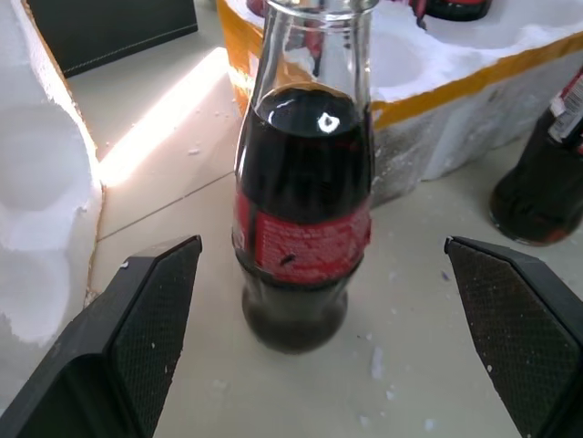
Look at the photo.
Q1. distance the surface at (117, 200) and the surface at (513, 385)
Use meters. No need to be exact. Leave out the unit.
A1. 0.27

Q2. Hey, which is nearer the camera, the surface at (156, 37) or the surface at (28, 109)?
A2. surface at (28, 109)

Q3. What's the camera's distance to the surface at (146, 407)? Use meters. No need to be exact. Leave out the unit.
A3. 0.07

